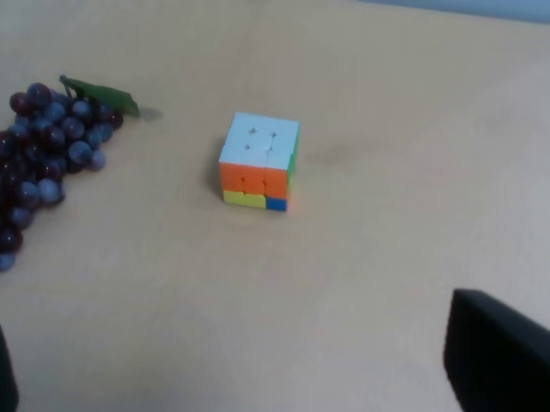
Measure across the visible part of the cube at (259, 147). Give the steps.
Actual span ≈ 7.3 cm
Opposite edges: (250, 206), (264, 116)
Span in pixels = √((264 - 250)² + (206 - 116)²) = 91 px
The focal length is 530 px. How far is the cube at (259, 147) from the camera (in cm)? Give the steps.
Depth = focal length × actual span / span in pixels = 530 × 7.3 / 91 = 42.5 cm
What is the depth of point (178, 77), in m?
0.525
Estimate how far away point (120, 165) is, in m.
0.464
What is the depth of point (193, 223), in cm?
42.7
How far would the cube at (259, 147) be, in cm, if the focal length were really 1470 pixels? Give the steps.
Depth = focal length × actual span / span in pixels = 1470 × 7.3 / 91 = 117.9 cm
